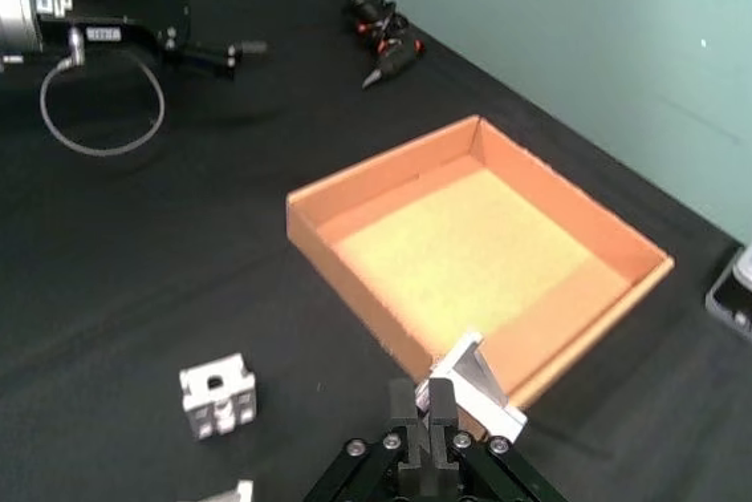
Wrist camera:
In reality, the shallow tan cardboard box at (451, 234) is 20.3 cm wide.
